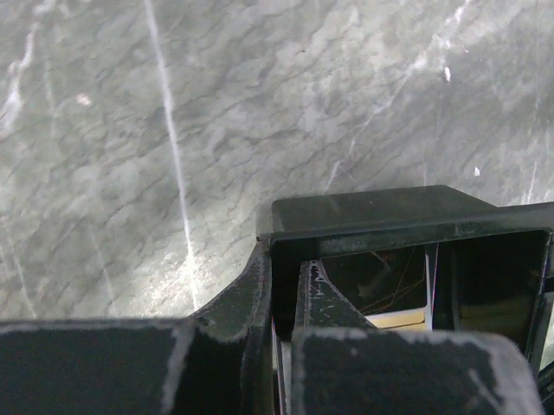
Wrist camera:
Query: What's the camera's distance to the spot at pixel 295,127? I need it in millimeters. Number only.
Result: 193
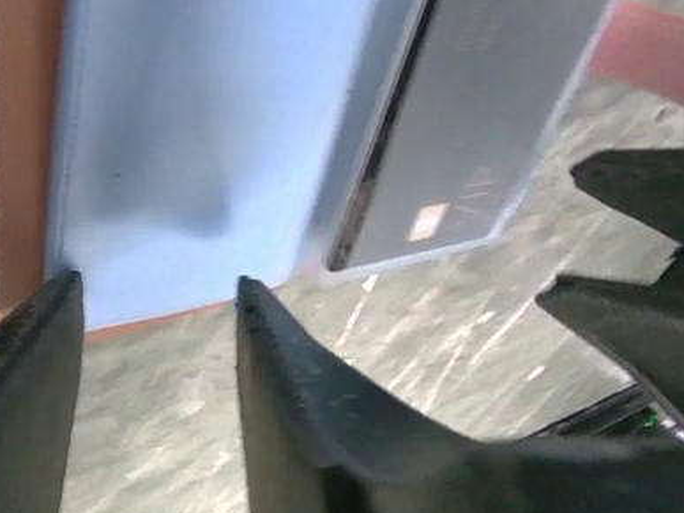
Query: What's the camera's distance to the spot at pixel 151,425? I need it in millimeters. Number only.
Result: 210
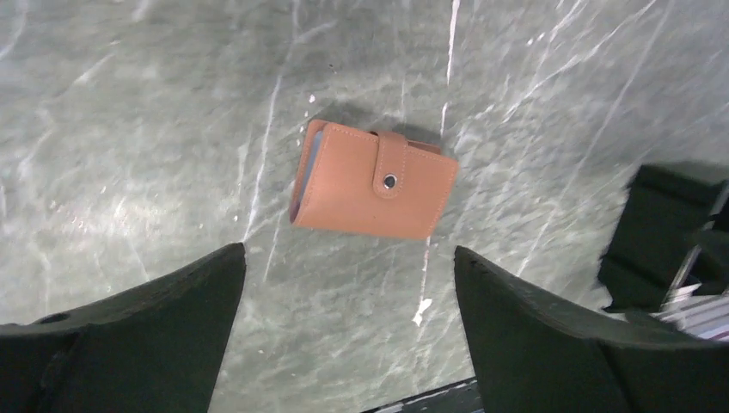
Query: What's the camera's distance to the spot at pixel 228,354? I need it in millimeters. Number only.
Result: 298
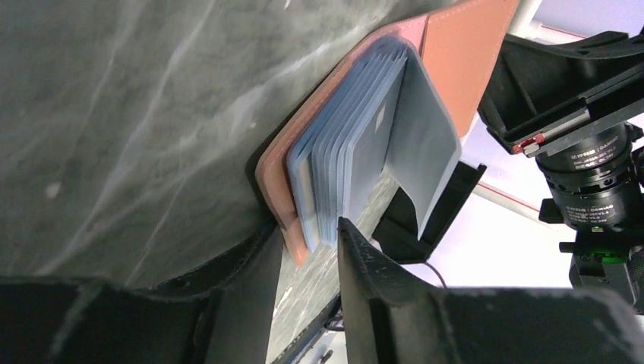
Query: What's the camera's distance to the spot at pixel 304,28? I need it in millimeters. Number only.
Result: 95
